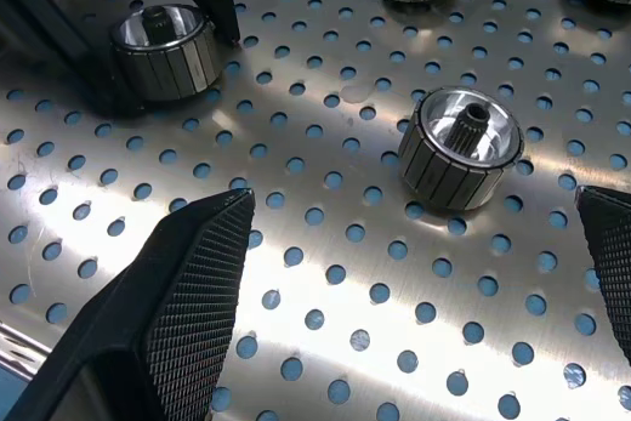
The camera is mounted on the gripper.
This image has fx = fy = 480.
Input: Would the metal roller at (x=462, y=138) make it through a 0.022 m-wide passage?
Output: nope
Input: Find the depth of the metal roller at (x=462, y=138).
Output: 0.156 m
